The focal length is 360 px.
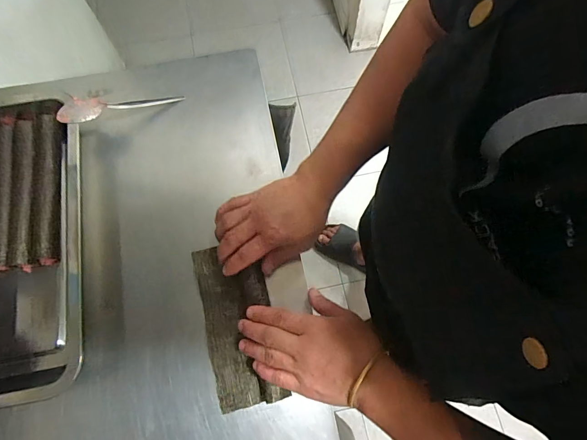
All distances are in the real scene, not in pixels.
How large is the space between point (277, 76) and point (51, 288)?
1.317m

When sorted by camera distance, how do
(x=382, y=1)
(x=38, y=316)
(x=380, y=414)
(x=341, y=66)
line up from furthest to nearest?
(x=341, y=66), (x=382, y=1), (x=38, y=316), (x=380, y=414)

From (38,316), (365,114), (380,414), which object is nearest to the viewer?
(380,414)

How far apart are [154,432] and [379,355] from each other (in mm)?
280

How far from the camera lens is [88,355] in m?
0.433

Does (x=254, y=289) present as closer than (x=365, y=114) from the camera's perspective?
No

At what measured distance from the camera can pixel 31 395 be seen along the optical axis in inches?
15.14

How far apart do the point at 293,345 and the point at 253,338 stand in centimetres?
5.4

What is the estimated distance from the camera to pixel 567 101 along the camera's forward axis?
0.549ft

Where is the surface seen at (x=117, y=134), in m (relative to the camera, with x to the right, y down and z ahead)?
(-0.265, -0.128, 0.538)

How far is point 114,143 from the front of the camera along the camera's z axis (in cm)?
53.8

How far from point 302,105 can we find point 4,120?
1104 millimetres

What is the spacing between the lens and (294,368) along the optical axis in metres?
0.389

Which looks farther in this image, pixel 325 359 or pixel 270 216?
pixel 270 216

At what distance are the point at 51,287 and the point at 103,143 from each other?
216mm

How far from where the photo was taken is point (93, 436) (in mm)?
413

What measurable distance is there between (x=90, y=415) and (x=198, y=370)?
127 mm

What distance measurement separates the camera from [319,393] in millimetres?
381

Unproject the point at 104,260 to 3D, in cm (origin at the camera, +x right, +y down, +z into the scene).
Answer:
(-26.7, 5.7, 50.3)

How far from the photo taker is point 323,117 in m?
1.457

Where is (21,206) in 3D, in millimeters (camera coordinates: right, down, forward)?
(-360, -18, 474)

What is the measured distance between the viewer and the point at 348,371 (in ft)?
1.203
